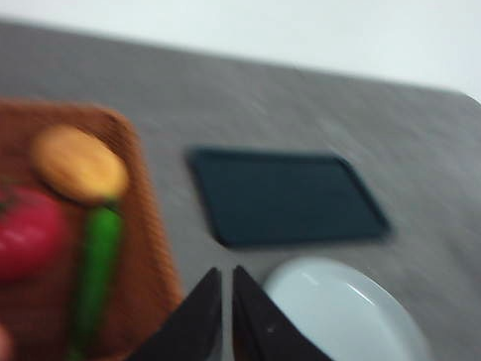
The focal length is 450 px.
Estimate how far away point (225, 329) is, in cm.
42.4
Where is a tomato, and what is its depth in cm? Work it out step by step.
Pixel: (5, 233)
Opposite edges: (0, 189), (10, 280)
Apparent span = √((10 - 0)² + (280 - 189)²) = 92 px
Actual span ≈ 7.0 cm
Depth = focal length · actual span / apparent span = 450 · 7.0 / 92 = 34.2 cm
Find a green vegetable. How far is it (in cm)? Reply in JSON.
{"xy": [104, 223], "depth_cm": 40.4}
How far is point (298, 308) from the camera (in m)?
0.464
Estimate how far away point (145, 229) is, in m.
0.397
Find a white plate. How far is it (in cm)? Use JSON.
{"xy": [342, 310], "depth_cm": 48.4}
